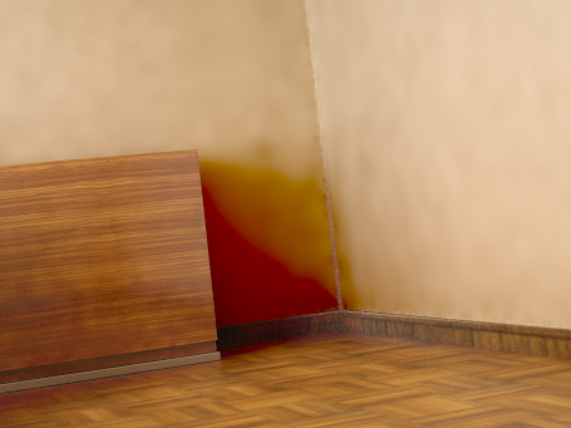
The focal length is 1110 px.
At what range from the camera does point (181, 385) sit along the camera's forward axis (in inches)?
162

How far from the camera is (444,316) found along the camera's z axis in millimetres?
4567

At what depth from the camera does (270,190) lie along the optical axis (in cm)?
535

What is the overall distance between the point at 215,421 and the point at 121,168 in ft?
5.22

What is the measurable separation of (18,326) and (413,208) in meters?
1.69

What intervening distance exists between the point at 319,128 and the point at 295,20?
0.55 metres

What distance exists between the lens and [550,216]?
3844 millimetres

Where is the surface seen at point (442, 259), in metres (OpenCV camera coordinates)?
(0.63, 0.18, 4.53)

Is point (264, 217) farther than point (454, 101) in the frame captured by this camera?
Yes

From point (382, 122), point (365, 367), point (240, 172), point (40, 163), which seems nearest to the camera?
point (365, 367)

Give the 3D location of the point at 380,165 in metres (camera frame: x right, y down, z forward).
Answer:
(0.42, -0.22, 4.92)

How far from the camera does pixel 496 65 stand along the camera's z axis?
4.03 m

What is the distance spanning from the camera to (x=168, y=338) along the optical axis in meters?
4.67

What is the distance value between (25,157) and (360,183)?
60.1 inches

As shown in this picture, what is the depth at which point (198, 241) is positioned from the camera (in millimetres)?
4734

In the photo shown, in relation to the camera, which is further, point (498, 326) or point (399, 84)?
point (399, 84)

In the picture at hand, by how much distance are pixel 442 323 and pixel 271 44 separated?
1.65m

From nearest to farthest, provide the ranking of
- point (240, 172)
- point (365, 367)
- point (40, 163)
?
1. point (365, 367)
2. point (40, 163)
3. point (240, 172)

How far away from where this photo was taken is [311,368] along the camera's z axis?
423cm

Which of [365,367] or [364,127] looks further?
[364,127]

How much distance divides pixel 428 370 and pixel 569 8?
130 centimetres

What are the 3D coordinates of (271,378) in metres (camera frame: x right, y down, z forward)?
(-0.05, 0.59, 4.08)

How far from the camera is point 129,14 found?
511 centimetres
